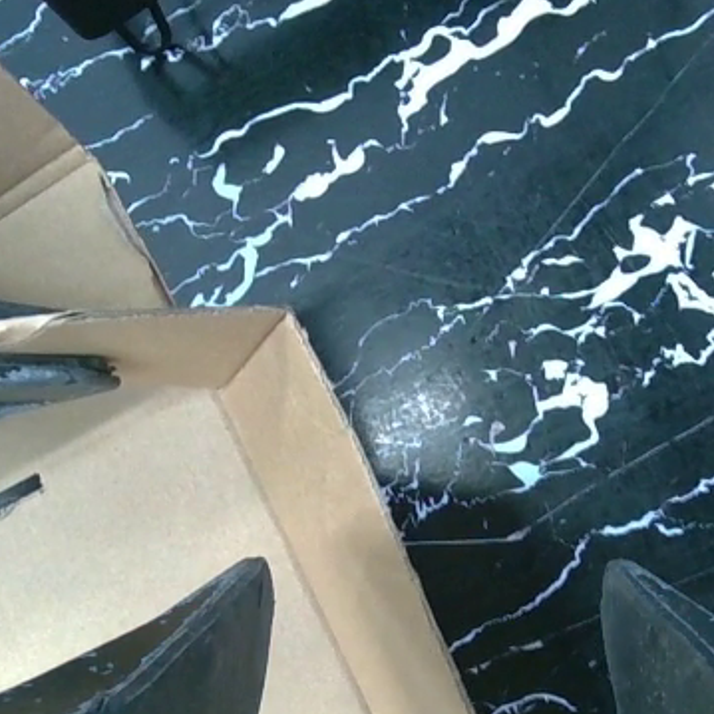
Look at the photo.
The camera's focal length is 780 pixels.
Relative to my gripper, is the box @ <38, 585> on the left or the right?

left

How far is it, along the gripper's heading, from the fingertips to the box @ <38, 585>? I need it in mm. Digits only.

31

